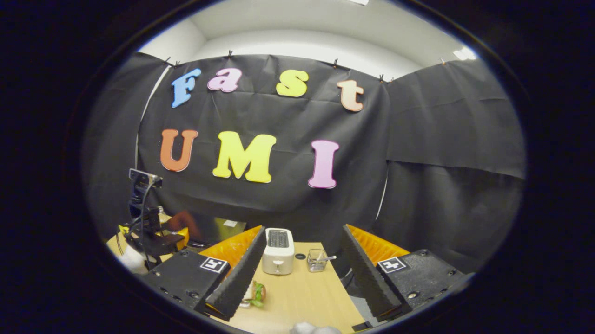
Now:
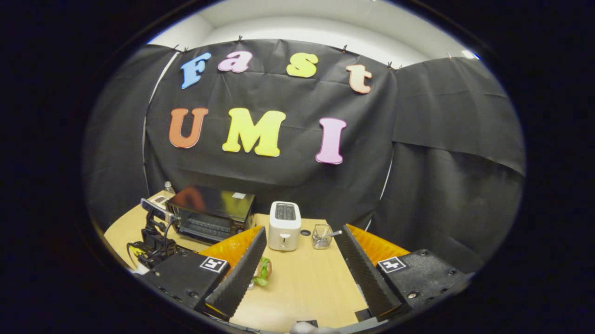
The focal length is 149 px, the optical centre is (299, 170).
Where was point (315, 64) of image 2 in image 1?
[305, 82]
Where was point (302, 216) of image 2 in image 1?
[296, 241]
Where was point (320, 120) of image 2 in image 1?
[312, 143]
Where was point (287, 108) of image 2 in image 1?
[277, 131]
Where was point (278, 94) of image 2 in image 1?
[268, 116]
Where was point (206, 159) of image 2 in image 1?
[198, 184]
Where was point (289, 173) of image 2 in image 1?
[282, 199]
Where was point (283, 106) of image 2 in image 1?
[274, 129]
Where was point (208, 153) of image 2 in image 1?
[199, 178]
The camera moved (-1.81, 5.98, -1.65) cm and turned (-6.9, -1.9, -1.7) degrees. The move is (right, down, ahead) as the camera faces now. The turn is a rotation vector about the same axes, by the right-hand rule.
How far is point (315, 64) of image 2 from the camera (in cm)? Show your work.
In image 1: (305, 82)
Lens distortion: too large to triangulate
Depth ≈ 73.7 cm
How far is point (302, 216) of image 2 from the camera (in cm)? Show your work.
In image 1: (296, 241)
Lens distortion: too large to triangulate
Depth ≈ 90.8 cm
